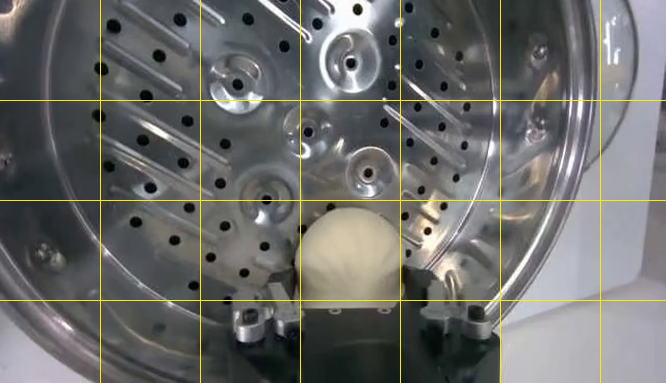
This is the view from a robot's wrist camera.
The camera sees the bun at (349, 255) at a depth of 0.23 m.
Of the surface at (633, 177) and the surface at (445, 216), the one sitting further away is the surface at (633, 177).
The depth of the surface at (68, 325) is 0.17 m.
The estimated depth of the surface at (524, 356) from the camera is 0.47 m.
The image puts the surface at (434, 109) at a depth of 0.24 m.
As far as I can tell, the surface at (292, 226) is 0.23 m from the camera.
